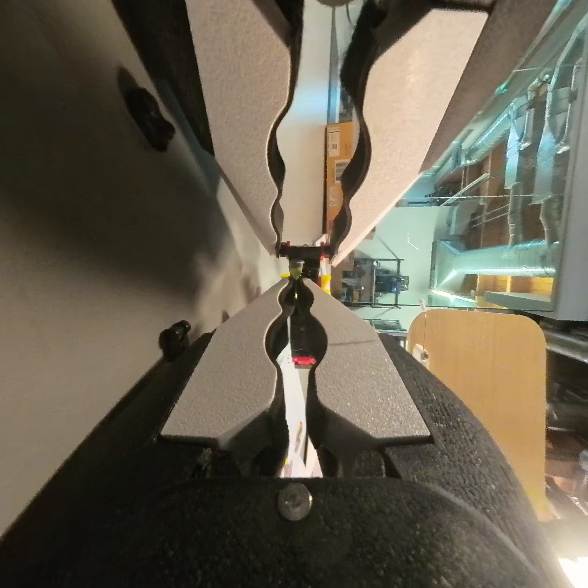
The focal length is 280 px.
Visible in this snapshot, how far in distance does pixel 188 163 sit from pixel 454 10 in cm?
8.4

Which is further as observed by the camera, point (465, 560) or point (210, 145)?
point (210, 145)

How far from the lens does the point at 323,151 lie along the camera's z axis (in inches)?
16.61

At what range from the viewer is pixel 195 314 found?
110 mm

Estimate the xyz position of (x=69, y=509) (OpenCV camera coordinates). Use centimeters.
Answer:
(-4.2, 4.0, 5.1)

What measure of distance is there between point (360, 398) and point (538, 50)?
18.690ft

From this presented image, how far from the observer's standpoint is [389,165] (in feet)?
0.312

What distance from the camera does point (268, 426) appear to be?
7.0cm

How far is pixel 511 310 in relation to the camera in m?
3.247

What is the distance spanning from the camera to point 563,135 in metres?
2.866

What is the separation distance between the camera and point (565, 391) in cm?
291.8

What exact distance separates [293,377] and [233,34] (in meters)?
0.244

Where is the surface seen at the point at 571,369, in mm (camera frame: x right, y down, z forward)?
(2875, 794, 2855)

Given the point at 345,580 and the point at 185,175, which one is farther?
the point at 185,175

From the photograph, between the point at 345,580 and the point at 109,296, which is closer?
the point at 345,580

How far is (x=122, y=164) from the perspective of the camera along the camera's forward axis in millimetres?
75

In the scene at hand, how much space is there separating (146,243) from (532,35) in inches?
4.33

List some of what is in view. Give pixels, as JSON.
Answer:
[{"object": "red brick", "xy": [303, 360]}]
